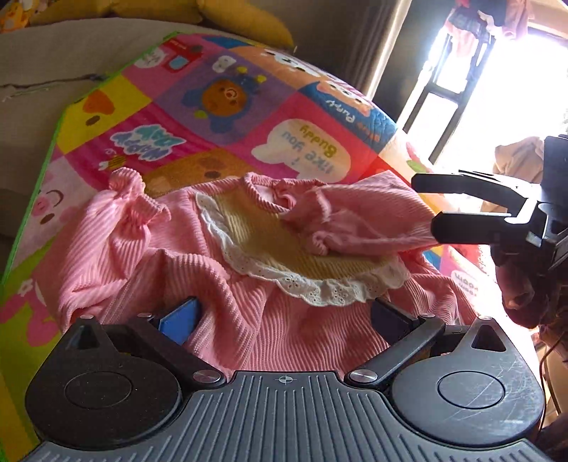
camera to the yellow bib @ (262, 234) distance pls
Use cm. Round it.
25
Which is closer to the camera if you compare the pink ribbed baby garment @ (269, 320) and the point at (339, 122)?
pink ribbed baby garment @ (269, 320)
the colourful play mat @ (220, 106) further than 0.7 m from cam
no
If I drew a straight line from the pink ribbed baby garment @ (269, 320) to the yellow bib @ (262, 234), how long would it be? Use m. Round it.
0.09
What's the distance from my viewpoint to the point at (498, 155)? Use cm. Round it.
76
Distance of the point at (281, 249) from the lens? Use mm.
241
